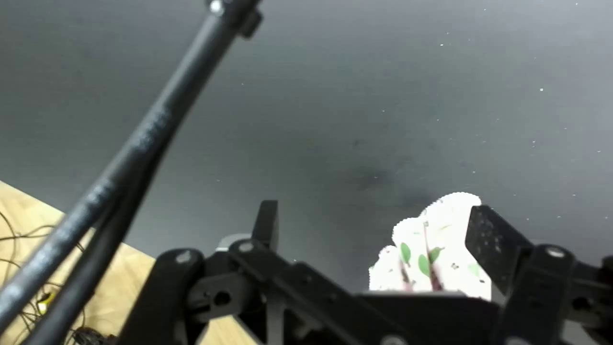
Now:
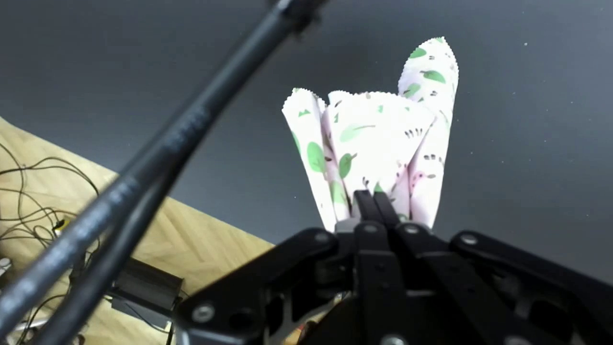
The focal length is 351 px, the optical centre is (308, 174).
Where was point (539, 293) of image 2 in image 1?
on the gripper
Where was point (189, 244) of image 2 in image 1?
hidden
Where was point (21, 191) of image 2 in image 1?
[11, 261]
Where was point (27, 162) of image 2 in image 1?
[22, 230]
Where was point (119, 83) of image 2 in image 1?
[116, 135]
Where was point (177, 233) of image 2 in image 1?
hidden
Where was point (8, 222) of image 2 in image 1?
out of view
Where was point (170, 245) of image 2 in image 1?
hidden
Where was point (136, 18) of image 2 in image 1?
[138, 70]
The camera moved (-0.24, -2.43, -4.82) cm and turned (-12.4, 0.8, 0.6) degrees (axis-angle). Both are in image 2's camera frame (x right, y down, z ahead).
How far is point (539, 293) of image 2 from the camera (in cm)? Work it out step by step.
Same point in image 1: it moves with the camera, so can't triangulate
Depth by eye ~ 10.1 cm
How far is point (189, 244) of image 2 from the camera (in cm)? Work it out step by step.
Same point in image 1: hidden, so can't triangulate
Depth by eye ~ 199.0 cm
